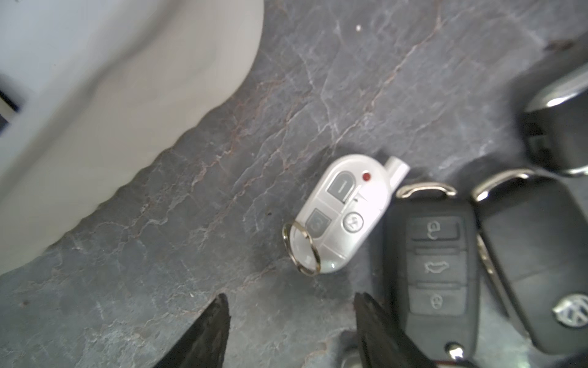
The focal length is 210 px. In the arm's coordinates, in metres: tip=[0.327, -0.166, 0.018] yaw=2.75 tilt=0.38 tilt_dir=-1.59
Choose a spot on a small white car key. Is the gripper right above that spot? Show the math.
Small white car key: at (344, 208)
Going straight down, the gripper lands at: (295, 285)
Offset right in the picture ≈ 0.023 m
Offset up in the picture ≈ 0.041 m
Picture right, in the arm's axes = (cos(yaw), sin(yaw)) = (cos(2.75), sin(2.75)) = (-0.924, 0.382)
Picture up, in the arm's axes = (-sin(yaw), cos(yaw)) = (-0.382, -0.924)
Move = offset right * picture right + offset up * picture up = 0.023 * (-0.924, 0.382) + 0.041 * (-0.382, -0.924) = (-0.037, -0.029) m
Target = tip + move = (0.327, -0.166) + (-0.037, -0.029) = (0.290, -0.195) m
Length of the move = sqrt((-0.037)^2 + (-0.029)^2) = 0.047 m
Lined up (within 0.02 m)? 0.047 >= 0.02, so no
